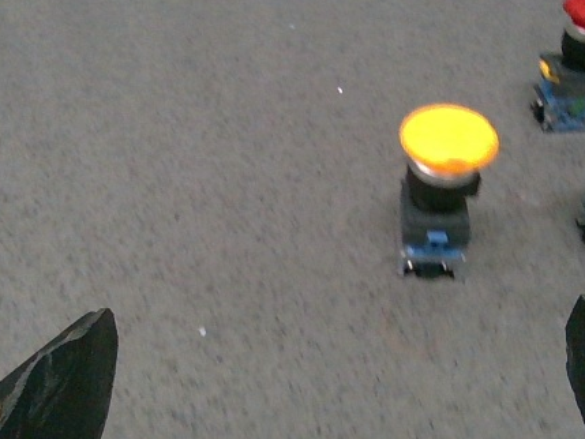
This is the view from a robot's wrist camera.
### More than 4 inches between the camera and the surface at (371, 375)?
Yes.

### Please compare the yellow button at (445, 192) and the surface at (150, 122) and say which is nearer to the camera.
The yellow button at (445, 192), I think.

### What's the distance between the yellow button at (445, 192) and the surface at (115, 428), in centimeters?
~16.3 centimeters

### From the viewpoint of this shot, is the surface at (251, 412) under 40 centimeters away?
Yes.

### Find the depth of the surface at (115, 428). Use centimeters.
I'd say 21.3 centimeters.

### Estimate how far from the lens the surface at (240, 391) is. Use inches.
8.7 inches.

